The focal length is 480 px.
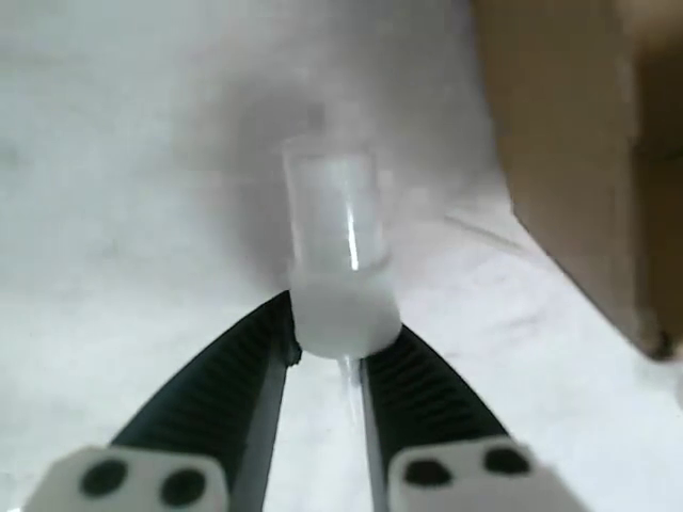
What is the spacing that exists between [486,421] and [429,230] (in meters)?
0.06

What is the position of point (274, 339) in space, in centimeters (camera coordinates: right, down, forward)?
(-1.8, 2.0, 11.6)

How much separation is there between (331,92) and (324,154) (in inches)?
0.61

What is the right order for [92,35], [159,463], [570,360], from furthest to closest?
1. [570,360]
2. [92,35]
3. [159,463]

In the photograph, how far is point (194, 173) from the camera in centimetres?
12.7

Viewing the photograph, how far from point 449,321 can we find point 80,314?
110 millimetres

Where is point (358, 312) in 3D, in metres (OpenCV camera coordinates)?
(0.002, 0.014, 0.124)

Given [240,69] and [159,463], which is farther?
[240,69]

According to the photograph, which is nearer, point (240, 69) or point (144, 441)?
point (144, 441)

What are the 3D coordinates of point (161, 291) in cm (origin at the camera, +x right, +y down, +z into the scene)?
(-5.4, 1.0, 13.9)

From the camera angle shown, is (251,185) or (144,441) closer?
(144,441)

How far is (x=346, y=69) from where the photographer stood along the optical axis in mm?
120

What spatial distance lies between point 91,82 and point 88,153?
1.8 centimetres

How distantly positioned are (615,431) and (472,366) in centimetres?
6.4

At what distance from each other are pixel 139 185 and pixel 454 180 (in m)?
0.09

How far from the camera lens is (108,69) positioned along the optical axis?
4.57 inches

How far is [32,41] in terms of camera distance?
4.39 inches

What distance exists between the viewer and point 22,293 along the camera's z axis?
13.5 cm

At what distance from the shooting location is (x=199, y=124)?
12.3 centimetres

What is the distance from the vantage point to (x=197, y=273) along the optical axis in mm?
138

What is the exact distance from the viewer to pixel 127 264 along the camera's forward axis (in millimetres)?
135

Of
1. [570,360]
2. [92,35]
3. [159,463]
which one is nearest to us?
[159,463]

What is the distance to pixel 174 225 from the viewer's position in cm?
13.2
